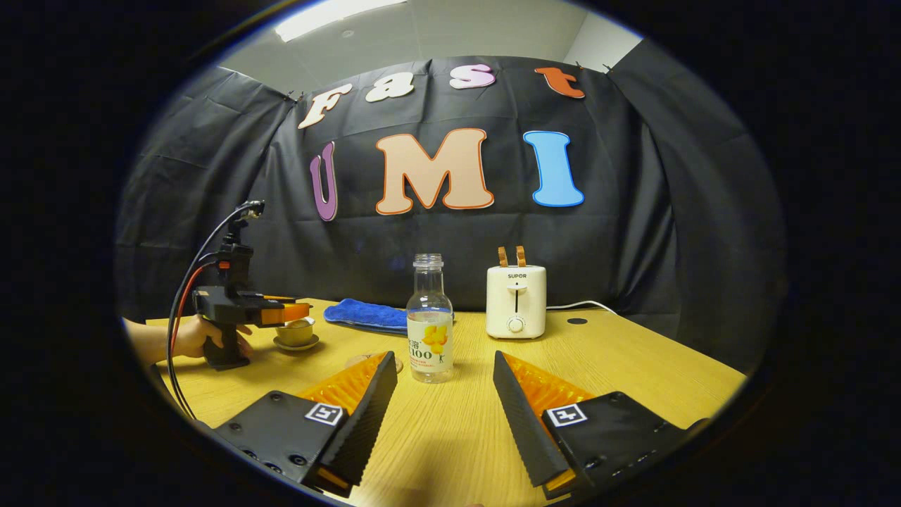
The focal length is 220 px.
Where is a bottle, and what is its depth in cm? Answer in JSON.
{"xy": [430, 320], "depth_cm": 25.5}
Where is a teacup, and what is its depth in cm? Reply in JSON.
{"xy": [295, 332], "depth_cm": 29.6}
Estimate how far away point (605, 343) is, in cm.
31.8
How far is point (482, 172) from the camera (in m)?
0.547
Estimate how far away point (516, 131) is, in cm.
48.9
